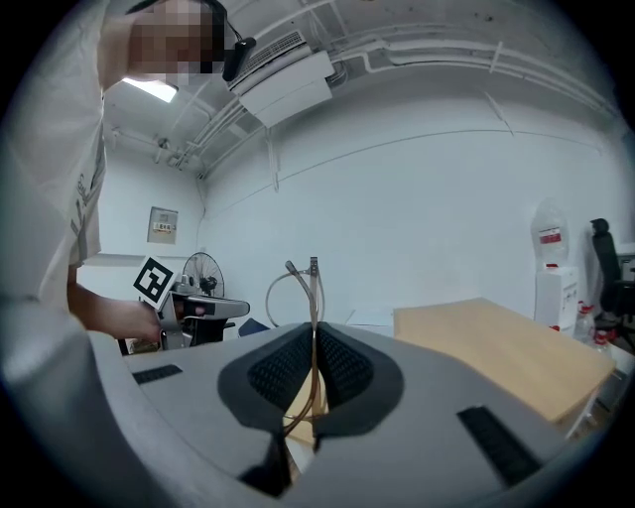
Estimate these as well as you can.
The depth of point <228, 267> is 1.9 meters.
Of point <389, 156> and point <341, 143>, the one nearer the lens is point <389, 156>.
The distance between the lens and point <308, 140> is 1.5 meters.
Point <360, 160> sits 1.2 meters from the camera.
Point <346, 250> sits 1.2 meters from the camera.
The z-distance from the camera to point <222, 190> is 2.1 meters.
